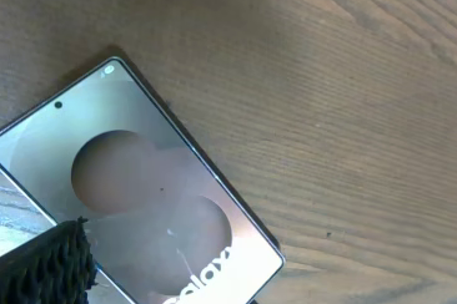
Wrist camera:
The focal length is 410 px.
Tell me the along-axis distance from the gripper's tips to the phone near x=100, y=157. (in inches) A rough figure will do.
4in

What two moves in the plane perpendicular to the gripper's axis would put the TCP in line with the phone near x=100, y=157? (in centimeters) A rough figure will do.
10cm to the left, 5cm down

